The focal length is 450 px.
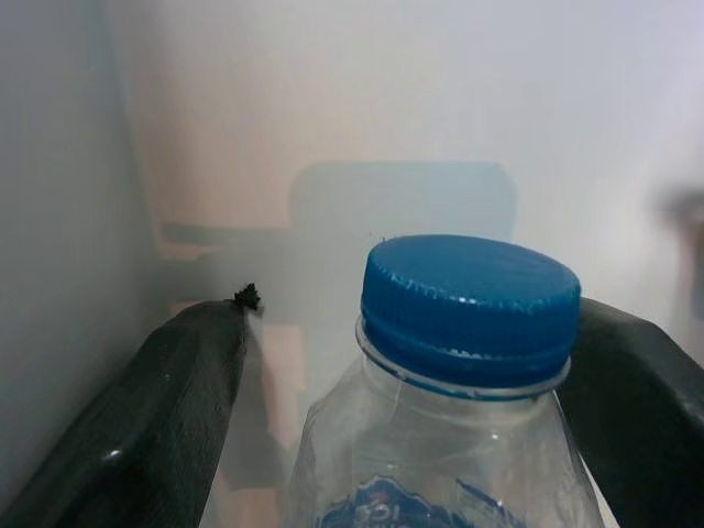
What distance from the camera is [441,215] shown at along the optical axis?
0.104 m

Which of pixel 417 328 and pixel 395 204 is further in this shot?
pixel 395 204

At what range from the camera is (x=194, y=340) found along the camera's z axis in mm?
73

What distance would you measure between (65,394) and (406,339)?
1.99 inches

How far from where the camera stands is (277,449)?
122 mm

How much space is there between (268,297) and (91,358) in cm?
4.1

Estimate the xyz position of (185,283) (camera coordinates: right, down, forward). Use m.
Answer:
(-0.039, 0.005, 0.101)

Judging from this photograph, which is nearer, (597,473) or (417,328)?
(417,328)

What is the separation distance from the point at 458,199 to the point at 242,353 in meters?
0.059

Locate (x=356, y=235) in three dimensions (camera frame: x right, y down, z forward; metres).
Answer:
(0.000, -0.006, 0.105)

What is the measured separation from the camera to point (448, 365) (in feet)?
0.195

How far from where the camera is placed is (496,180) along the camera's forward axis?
10.5cm

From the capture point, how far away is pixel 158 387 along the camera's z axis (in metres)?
0.062

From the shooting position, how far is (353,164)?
10.2 centimetres

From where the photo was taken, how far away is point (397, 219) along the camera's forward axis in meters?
0.104

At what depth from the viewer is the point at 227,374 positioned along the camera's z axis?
0.077 m

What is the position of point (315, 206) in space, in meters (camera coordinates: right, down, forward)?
(-0.010, -0.013, 0.103)

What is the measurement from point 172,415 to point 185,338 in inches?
0.58
